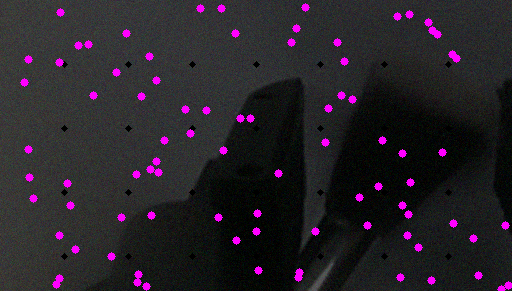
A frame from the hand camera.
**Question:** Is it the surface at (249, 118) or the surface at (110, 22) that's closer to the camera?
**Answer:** surface at (249, 118)

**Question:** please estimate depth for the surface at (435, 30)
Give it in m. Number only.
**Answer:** 0.105

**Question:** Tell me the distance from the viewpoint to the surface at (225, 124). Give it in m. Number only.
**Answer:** 0.122

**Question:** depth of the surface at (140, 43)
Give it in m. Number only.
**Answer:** 0.124

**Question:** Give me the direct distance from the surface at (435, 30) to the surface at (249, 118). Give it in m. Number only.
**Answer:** 0.044

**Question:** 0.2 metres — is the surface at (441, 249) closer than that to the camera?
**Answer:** Yes

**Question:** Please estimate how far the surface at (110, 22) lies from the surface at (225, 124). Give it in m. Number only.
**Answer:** 0.032

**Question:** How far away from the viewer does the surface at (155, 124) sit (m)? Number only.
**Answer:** 0.127

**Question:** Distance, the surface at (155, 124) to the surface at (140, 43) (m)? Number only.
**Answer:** 0.017

